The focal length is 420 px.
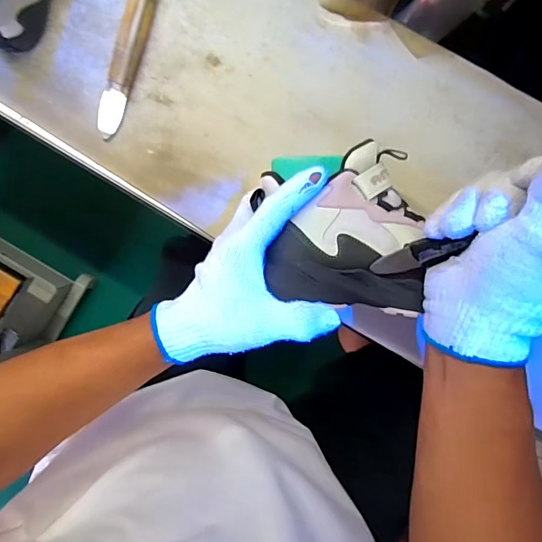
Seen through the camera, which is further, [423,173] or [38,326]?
[38,326]

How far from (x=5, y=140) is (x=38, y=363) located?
3.171 feet

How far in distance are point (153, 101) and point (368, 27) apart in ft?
0.791

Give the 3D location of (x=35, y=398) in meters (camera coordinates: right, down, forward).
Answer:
(-0.192, 0.102, 0.327)

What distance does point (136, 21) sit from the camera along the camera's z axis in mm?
390

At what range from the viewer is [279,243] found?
0.355 meters

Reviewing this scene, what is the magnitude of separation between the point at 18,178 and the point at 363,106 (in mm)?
1044

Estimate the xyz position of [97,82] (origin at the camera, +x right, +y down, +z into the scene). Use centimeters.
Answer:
(-18.2, -19.8, 40.0)

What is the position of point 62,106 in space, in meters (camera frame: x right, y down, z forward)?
(-0.216, -0.171, 0.393)

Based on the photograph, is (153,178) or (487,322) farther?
(153,178)

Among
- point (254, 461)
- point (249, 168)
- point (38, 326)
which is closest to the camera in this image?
point (254, 461)

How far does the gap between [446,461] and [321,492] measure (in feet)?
0.323

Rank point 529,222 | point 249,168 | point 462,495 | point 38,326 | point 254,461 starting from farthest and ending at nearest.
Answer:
point 38,326 > point 249,168 > point 254,461 > point 462,495 > point 529,222

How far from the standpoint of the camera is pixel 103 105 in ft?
1.295

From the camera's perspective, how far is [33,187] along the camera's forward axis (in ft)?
3.605

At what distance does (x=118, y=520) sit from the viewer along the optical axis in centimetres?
33.6

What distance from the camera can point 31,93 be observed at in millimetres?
388

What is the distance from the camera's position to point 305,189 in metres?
0.343

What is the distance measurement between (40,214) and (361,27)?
1.039m

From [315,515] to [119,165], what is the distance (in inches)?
13.57

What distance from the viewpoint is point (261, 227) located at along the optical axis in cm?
33.9

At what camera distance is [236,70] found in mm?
420

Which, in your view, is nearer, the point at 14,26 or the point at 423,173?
the point at 14,26
